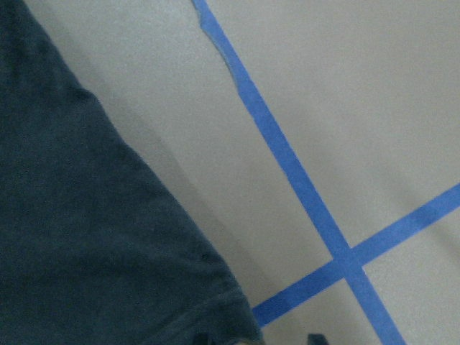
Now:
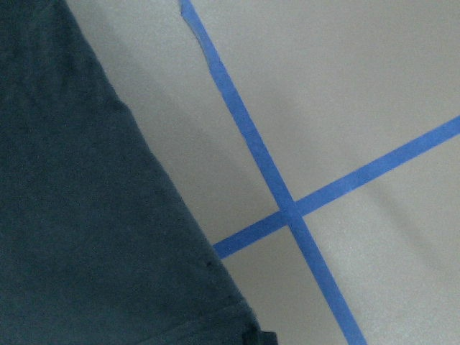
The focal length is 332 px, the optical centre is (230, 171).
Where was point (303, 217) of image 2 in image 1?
[363, 267]
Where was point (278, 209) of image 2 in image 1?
[332, 258]
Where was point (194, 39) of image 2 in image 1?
[218, 55]
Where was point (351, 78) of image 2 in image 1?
[406, 95]
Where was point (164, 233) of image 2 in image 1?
[194, 298]
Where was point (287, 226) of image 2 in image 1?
[344, 279]
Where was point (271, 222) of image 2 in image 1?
[324, 275]
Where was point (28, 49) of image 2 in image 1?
[16, 75]
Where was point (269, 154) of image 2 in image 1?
[316, 190]
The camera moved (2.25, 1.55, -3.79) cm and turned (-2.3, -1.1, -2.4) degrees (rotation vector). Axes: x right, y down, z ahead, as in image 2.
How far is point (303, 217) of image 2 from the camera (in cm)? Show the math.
Same point in image 1: (363, 267)
Lens distortion: small
With the camera's turn undone = (363, 267) rotated by (2.3, 1.1, 2.4) degrees = (365, 259)
Parallax in x = 365 - 303 = 62 px
Pixels from centre = 365 - 230 = 135 px
Depth = (focal length * move right - pixels from centre * move ahead) / parallax = (332 * 2.25 - 135 * (-3.79)) / 62 = (747 - (-511.65)) / 62 = 1258.65 / 62 = 20.3 cm
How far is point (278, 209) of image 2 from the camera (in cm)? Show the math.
Same point in image 1: (332, 258)
Lens distortion: small
With the camera's turn undone = (332, 258) rotated by (2.3, 1.1, 2.4) degrees = (335, 249)
Parallax in x = 335 - 278 = 57 px
Pixels from centre = 335 - 230 = 105 px
Depth = (focal length * move right - pixels from centre * move ahead) / parallax = (332 * 2.25 - 105 * (-3.79)) / 57 = (747 - (-397.95)) / 57 = 1144.95 / 57 = 20.1 cm
